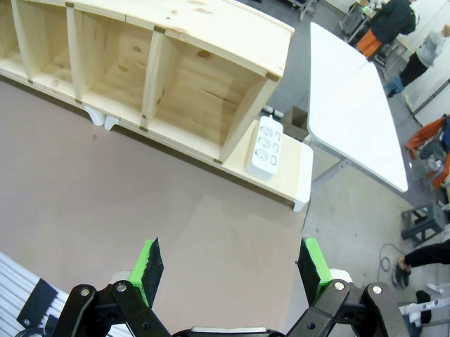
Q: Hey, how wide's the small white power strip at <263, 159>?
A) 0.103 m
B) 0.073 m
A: B)
